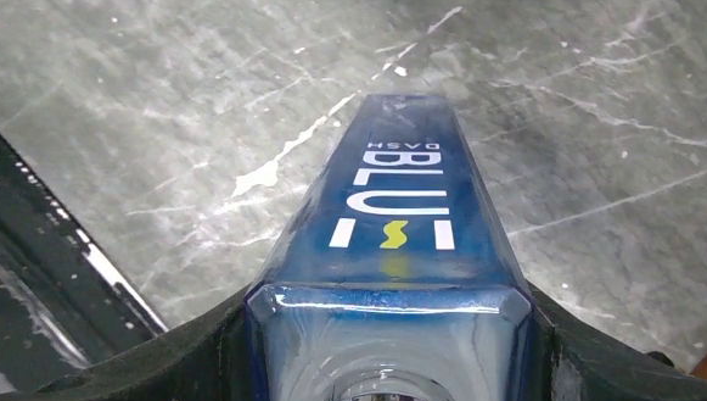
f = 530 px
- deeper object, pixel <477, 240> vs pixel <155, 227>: pixel <155, 227>
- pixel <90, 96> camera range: 0.41 m
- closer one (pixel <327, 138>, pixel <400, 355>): pixel <400, 355>
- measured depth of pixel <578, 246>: 0.38 m
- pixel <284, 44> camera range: 0.39 m
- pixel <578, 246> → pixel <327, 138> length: 0.20 m
